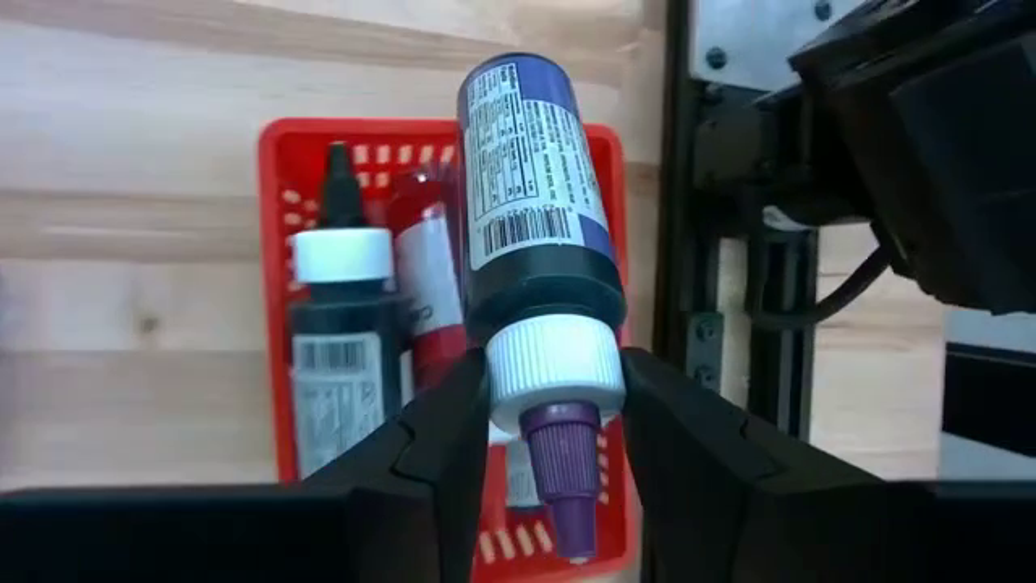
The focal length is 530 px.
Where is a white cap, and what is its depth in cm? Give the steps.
Location: (340, 253)
Edge pixels: (295, 257), (392, 253)
Apparent span = √((392 - 295)² + (257 - 253)²) = 97 px
Physical span ≈ 2.7 cm
Depth = focal length × physical span / apparent span = 530 × 2.7 / 97 = 14.8 cm
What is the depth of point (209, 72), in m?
0.19
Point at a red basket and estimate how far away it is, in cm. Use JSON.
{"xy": [397, 144], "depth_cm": 16.4}
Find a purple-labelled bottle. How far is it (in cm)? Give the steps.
Location: (544, 302)
Edge pixels: (466, 324), (621, 289)
Apparent span = √((621 - 466)² + (324 - 289)²) = 159 px
Physical span ≈ 3.1 cm
Depth = focal length × physical span / apparent span = 530 × 3.1 / 159 = 10.3 cm
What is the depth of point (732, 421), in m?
0.07
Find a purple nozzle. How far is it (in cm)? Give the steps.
Location: (562, 423)
Edge pixels: (534, 480), (599, 480)
Apparent span = 599 - 534 = 65 px
Physical span ≈ 1.1 cm
Depth = focal length × physical span / apparent span = 530 × 1.1 / 65 = 9.0 cm
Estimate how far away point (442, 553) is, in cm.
6.4
